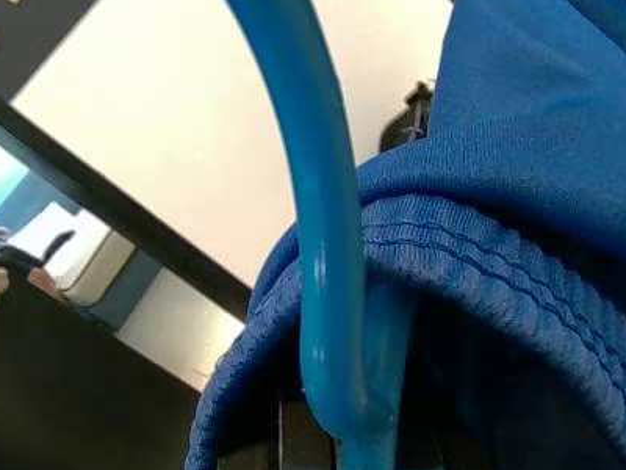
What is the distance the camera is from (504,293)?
0.236 feet

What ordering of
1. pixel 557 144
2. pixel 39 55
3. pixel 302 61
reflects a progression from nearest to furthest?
pixel 302 61 → pixel 557 144 → pixel 39 55

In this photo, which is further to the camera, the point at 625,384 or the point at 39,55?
the point at 39,55

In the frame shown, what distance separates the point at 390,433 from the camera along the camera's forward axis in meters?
0.067

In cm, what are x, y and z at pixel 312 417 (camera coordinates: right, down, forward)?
(0.0, 2.0, 7.1)

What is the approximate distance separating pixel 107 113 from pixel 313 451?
97.6cm

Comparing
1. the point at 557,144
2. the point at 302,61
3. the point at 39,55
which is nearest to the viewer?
the point at 302,61

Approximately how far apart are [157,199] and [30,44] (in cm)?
29.9

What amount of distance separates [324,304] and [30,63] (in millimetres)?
999

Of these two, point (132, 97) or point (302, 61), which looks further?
point (132, 97)

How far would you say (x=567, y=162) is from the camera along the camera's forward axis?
0.282ft

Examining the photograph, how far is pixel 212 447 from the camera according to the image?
2.86 inches

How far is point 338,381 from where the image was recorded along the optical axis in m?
0.064

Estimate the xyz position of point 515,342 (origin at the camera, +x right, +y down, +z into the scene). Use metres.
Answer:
(0.023, 0.012, 0.075)

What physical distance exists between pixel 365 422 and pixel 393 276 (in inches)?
0.62

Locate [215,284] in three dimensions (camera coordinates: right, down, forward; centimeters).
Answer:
(-16.6, 8.3, 106.6)

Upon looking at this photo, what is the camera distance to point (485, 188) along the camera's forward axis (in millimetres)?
79

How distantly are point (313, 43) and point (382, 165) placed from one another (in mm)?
27

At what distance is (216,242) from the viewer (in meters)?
1.049

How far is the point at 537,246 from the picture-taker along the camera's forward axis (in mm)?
80

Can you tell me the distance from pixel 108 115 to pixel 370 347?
0.975 metres

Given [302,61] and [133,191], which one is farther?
[133,191]

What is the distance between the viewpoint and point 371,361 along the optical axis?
0.224 ft
